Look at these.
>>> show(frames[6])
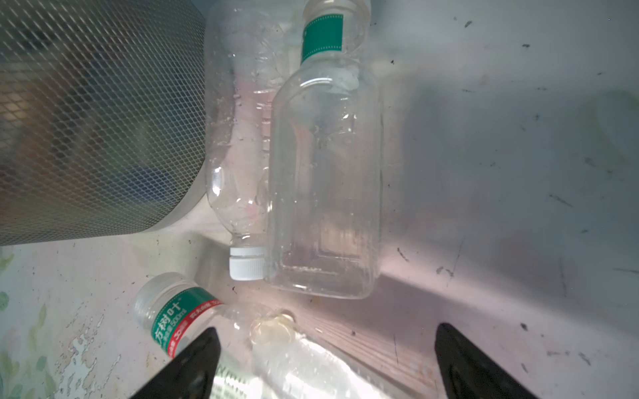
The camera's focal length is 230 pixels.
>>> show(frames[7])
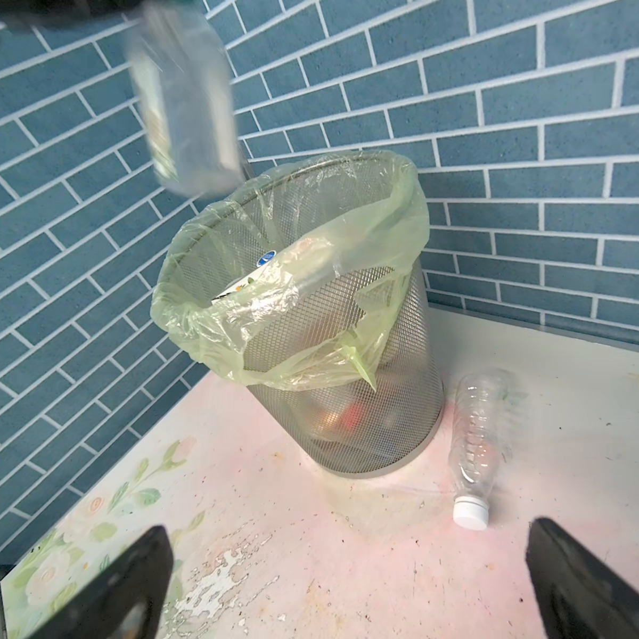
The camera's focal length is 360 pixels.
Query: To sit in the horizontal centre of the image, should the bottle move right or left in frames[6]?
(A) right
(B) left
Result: (A) right
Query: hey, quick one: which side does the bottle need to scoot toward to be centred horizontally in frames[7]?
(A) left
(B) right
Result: (A) left
